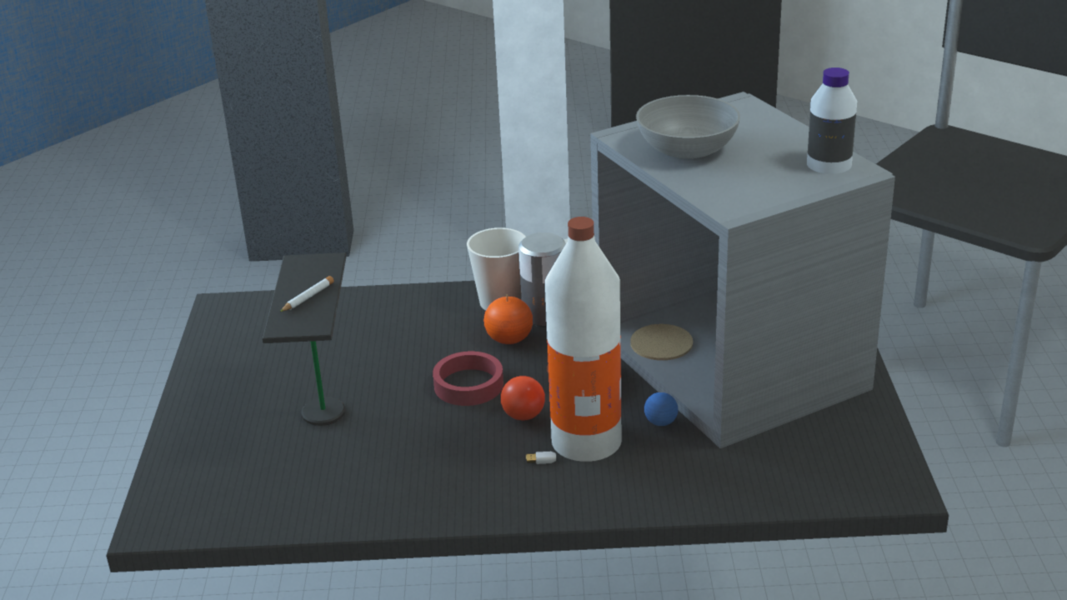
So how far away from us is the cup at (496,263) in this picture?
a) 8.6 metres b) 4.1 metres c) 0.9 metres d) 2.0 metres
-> d) 2.0 metres
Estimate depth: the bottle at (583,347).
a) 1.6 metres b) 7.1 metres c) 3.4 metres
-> a) 1.6 metres
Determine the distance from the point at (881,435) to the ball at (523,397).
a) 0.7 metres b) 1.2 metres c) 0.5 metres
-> c) 0.5 metres
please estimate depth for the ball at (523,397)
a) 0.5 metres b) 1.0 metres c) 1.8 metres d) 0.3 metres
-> c) 1.8 metres
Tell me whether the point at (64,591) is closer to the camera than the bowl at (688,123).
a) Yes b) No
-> b) No
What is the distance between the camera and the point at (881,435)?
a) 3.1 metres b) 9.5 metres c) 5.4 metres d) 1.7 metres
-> d) 1.7 metres
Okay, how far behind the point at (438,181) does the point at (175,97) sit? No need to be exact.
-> 0.6 metres
